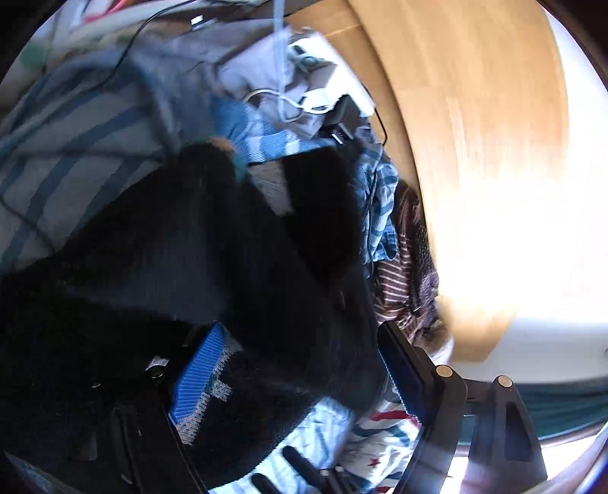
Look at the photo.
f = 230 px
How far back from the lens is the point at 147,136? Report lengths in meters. About 0.115 m
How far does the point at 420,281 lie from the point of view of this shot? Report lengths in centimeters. About 46.1 cm
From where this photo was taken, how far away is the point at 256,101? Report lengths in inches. About 7.0 in
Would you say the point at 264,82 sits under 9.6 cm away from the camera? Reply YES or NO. NO
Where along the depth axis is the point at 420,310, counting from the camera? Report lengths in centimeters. About 49.1 cm
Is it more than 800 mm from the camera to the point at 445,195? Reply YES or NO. NO
